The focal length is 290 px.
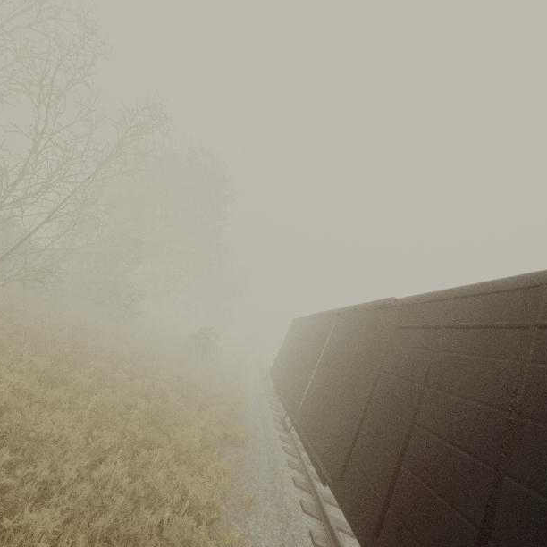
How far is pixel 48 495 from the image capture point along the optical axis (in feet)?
14.8

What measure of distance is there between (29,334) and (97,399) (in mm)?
3974

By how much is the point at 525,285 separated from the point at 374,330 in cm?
339

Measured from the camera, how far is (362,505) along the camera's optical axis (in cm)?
406

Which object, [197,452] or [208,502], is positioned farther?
[197,452]

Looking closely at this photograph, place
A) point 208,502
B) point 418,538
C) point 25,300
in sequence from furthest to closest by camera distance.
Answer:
point 25,300, point 208,502, point 418,538

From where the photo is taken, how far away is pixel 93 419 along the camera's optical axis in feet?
20.5

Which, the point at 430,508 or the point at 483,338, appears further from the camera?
the point at 483,338

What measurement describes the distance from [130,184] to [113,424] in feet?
82.9

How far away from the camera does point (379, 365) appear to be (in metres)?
5.39

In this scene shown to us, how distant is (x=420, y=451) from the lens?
3506 millimetres

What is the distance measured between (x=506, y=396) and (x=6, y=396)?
775cm

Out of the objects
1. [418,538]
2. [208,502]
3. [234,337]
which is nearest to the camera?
[418,538]

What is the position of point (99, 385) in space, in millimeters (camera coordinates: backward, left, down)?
(-8712, 5258, 3393)

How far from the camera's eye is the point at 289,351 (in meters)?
14.6

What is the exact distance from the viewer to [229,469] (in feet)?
21.2

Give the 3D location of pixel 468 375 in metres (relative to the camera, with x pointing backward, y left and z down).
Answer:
(-3.34, -2.26, 1.19)

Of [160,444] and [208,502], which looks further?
[160,444]

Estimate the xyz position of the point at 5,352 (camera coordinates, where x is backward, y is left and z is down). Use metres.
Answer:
(-7.32, 6.82, 2.02)

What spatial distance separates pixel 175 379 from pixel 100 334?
427 cm

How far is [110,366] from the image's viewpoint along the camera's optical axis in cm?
1047

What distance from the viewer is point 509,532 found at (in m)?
2.29
